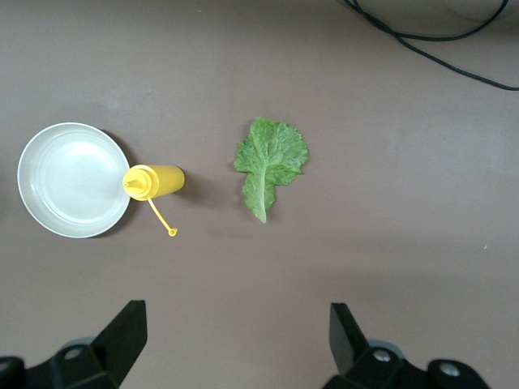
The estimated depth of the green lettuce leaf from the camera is 527 mm.
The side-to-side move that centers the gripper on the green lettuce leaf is 25 mm to the right.
